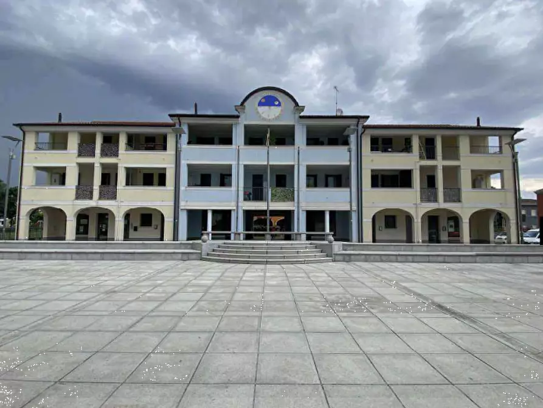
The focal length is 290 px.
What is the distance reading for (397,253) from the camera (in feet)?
48.4

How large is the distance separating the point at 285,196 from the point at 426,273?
1461cm

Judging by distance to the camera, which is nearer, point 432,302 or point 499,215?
point 432,302

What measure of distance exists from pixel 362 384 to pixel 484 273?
1119cm

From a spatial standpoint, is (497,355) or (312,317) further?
(312,317)

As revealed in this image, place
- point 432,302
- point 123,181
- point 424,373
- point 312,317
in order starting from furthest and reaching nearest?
point 123,181 > point 432,302 > point 312,317 > point 424,373

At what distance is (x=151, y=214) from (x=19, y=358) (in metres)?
25.2

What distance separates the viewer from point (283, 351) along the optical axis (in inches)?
169

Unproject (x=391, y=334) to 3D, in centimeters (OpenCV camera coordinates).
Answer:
(206, 223, 504)

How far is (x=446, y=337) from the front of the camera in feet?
16.0

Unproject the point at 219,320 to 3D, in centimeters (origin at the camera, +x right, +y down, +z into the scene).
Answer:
(-100, 224, 568)

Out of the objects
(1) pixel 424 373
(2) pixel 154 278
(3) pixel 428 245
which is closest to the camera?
(1) pixel 424 373

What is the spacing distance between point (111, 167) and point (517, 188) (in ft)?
118

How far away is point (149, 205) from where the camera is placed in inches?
984

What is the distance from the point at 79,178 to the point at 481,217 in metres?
38.5

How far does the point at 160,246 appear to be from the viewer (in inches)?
704

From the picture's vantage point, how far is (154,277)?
33.4ft

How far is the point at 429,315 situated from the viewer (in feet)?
20.1

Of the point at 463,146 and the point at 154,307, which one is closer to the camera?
the point at 154,307

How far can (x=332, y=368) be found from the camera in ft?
12.5

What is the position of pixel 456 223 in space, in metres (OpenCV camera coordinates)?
(18.92, 1.96, 30.02)

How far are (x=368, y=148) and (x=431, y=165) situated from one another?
6.04m

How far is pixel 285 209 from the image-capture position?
2464 cm
